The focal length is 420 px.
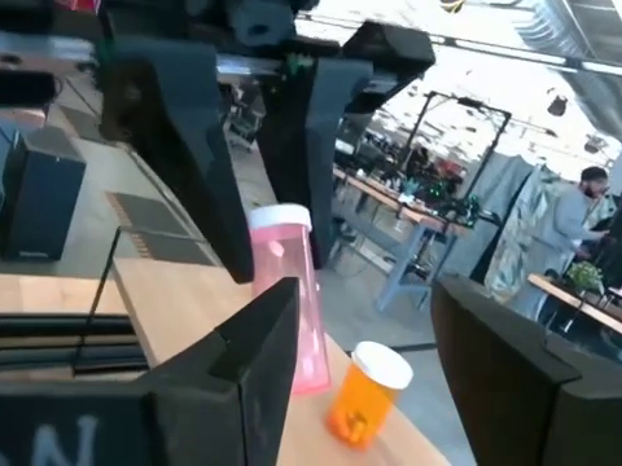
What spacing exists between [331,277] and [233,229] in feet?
11.135

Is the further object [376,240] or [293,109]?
[376,240]

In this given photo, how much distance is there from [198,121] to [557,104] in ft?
16.350

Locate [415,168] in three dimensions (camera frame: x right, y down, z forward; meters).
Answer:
(0.924, -0.569, 3.678)

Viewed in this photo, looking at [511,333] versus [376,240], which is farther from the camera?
[376,240]

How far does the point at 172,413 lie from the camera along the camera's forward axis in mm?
41

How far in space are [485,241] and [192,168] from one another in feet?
14.313

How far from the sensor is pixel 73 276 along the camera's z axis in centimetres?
194.6

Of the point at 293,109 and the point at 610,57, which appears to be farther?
the point at 610,57

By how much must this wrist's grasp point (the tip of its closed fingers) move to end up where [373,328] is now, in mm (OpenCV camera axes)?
(429, 650, 2827)

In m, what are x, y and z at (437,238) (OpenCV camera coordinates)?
(1.052, 0.047, 3.456)

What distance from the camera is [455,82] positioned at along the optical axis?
14.761 ft

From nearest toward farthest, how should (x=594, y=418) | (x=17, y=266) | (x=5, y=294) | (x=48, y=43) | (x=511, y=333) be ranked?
(x=594, y=418) < (x=511, y=333) < (x=48, y=43) < (x=5, y=294) < (x=17, y=266)

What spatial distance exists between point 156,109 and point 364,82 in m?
0.095

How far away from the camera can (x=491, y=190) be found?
160.97 inches

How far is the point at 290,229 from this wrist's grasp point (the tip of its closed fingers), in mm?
52

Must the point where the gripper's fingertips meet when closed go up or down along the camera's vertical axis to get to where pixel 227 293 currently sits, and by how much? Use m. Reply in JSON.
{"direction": "down", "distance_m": 0.047}

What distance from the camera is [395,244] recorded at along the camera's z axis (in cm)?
333.7

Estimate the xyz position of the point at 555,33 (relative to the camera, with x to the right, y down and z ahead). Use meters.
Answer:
(2.177, -1.784, 3.618)

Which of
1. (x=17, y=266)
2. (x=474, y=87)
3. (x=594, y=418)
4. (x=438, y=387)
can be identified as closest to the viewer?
(x=594, y=418)

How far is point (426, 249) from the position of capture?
359.0 centimetres

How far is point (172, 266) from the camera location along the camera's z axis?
1.514 ft

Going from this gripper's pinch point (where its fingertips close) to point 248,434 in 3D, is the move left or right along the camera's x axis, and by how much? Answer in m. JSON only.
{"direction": "left", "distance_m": 0.024}

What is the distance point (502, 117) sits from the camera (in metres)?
4.008

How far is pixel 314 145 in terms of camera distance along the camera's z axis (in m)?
0.170

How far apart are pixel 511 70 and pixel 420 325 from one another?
2.874 meters

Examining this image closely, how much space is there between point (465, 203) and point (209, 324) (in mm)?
3365
